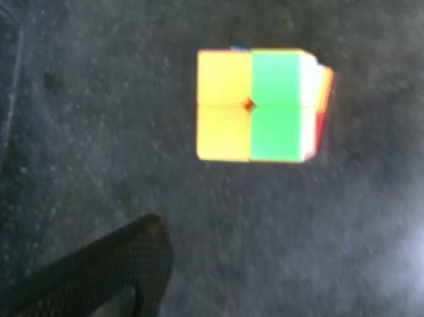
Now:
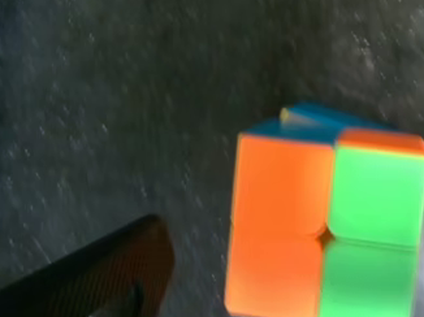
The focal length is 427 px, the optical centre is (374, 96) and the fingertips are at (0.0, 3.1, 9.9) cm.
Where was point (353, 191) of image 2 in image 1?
[262, 75]
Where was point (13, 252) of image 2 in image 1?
[71, 175]
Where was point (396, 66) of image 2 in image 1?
[307, 23]
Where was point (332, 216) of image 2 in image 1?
[252, 92]
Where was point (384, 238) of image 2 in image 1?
[280, 100]
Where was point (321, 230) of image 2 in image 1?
[247, 100]
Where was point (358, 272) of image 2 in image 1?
[269, 123]
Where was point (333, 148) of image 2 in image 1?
[250, 53]
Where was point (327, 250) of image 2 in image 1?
[251, 113]
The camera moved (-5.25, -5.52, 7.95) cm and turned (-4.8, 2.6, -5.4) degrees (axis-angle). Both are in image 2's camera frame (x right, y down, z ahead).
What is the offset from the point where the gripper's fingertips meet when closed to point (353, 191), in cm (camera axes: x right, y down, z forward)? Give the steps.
Match in image 1: (262, 75)
Lens distortion: small
Without the rotation = (262, 75) rotated by (4.8, -2.6, 5.4) degrees = (244, 27)
Shift in y = 27 - 191 = -164 px
Pixels from centre = 27 - 96 = -69 px
Depth = (focal length * move down - pixels from centre * move ahead) / shift = (427 * (-5.52) - (-69) * 7.95) / (-164) = (-2357.04 - (-548.55)) / (-164) = -1808.49 / (-164) = 11.0 cm
Right of the camera = (x - centre x) * depth / focal length = (353 - 374) * 11.0 / 427 = -0.5 cm
Down from the camera = (y - centre y) * depth / focal length = (191 - 96) * 11.0 / 427 = 2.4 cm
From the fingertips = (right, down, depth) - fingertips = (-0.5, 2.4, 11.0) - (0.0, 3.1, 9.9) = (-0.5, -0.7, 1.1) cm
Would closing now pinch that exact spot? maybe
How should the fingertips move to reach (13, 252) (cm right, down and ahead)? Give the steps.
Match in image 1: (71, 175)
Lens distortion: small
Without the rotation = (71, 175) rotated by (4.8, -2.6, 5.4) degrees = (39, 110)
Shift in y = 110 - 252 = -142 px
Pixels from centre = 110 - 96 = 14 px
Depth = (focal length * move down - pixels from centre * move ahead) / shift = (427 * (-5.52) - 14 * 7.95) / (-142) = (-2357.04 - 111.3) / (-142) = -2468.34 / (-142) = 17.4 cm
Right of the camera ~ -14.9 cm
Down from the camera ~ 6.4 cm
From the fingertips = (right, down, depth) - fingertips = (-14.9, 6.4, 17.4) - (0.0, 3.1, 9.9) = (-14.9, 3.3, 7.5) cm
Would closing now pinch that exact spot? no
